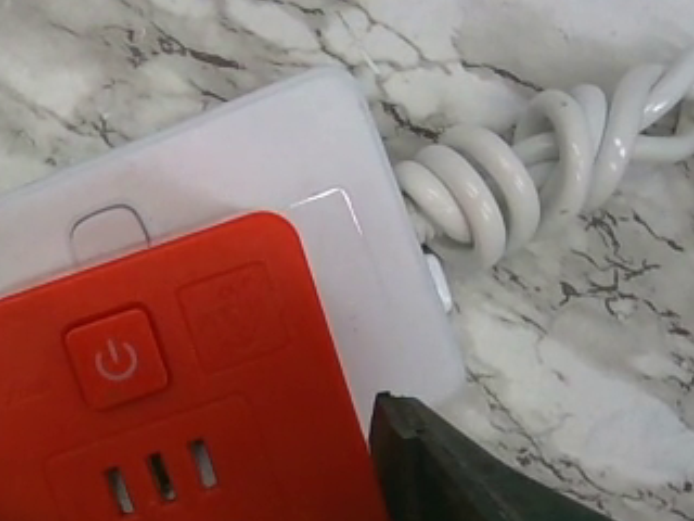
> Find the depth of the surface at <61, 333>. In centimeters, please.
11.2
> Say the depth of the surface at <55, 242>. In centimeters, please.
16.7
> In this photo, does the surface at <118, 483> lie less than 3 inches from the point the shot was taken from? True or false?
False
